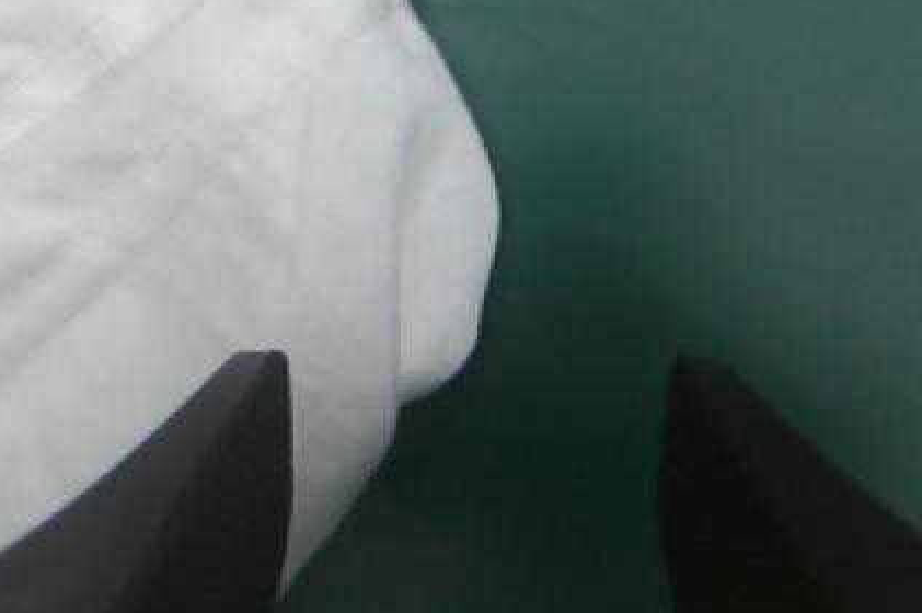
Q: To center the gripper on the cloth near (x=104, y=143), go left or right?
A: Left, no doubt.
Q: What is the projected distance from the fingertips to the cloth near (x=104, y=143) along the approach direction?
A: Roughly 0.036 meters.
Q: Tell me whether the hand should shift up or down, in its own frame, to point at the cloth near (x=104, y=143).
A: You'd move up.
